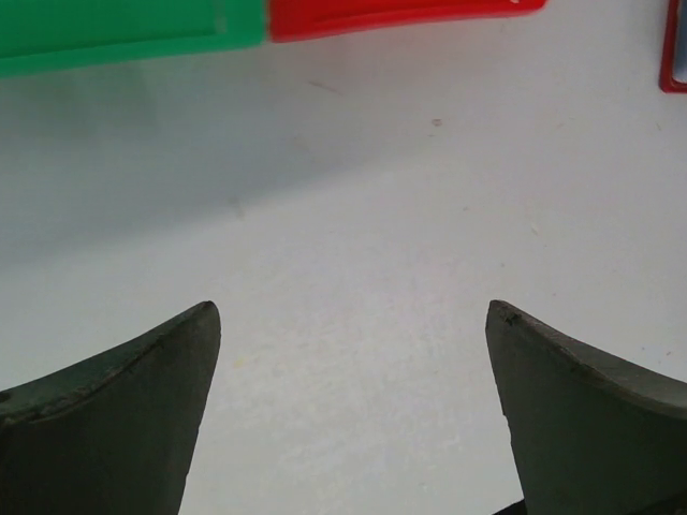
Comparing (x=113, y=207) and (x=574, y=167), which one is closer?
(x=113, y=207)

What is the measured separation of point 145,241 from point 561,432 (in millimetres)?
174

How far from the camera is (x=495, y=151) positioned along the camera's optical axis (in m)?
0.237

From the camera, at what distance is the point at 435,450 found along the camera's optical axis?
10.57 inches

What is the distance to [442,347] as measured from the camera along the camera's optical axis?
254 mm

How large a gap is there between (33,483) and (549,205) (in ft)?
0.831

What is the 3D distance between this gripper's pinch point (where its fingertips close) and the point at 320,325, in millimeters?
85

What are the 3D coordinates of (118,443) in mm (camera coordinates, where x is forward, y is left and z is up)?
(88, 43, -35)

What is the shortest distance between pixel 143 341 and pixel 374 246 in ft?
0.455

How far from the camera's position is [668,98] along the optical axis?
260mm

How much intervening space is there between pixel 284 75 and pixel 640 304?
0.257 meters

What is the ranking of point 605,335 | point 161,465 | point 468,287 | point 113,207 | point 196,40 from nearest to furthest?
1. point 161,465
2. point 196,40
3. point 113,207
4. point 468,287
5. point 605,335

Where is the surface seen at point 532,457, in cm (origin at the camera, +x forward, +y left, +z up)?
(11.1, -4.6, -4.9)

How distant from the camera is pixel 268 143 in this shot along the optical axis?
0.675ft

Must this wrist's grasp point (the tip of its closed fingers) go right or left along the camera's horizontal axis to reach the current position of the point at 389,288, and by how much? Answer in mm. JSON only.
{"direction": "right", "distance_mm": 21}

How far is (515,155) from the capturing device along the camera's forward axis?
0.790 ft

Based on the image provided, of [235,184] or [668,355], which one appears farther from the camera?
[668,355]

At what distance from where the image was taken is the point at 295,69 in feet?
0.662

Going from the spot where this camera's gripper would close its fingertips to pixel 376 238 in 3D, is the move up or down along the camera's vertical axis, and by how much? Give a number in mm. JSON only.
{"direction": "up", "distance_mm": 28}

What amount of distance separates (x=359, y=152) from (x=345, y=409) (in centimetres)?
13.4

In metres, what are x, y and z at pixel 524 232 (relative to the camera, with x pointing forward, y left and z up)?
(0.253, -0.100, 0.014)

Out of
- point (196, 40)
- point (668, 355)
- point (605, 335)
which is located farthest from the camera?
point (668, 355)

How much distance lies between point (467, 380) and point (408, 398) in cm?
3.7

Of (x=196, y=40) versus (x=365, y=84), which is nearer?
(x=196, y=40)

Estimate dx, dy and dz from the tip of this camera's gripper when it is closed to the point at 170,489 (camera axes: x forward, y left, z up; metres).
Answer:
(-0.038, 0.044, -0.038)

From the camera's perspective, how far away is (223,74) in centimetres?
19.5

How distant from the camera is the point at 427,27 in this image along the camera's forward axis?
0.214 m
